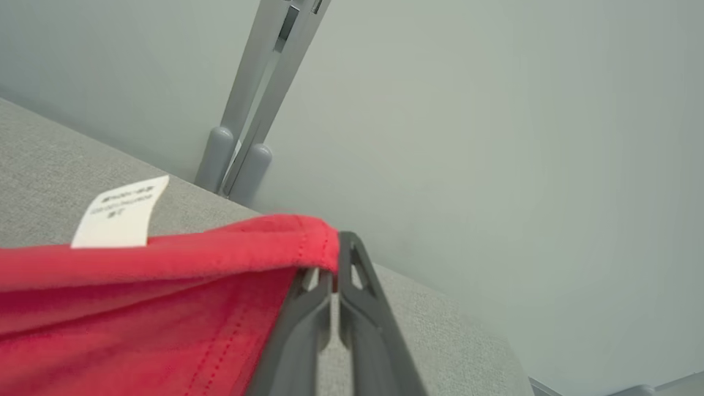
**Question:** Need the farther of the point at (378, 15) and the point at (623, 235) from the camera.
**Answer:** the point at (623, 235)

**Question:** So how far is the point at (34, 98) from the point at (623, 235)? I need it in millimetres.
**Answer:** around 1048 millimeters

**Question:** Camera-to-point at (612, 165) range? I need it in millimetres.
**Answer:** around 592 millimeters

**Question:** I'd like to know which is nearer the camera: the point at (358, 69) or the point at (285, 154).
**Answer:** the point at (358, 69)

**Question:** If you measured straight from the point at (285, 154) to the point at (358, 69) with a ruler, what would you get? I need it in millimetres.
**Answer:** around 194 millimeters

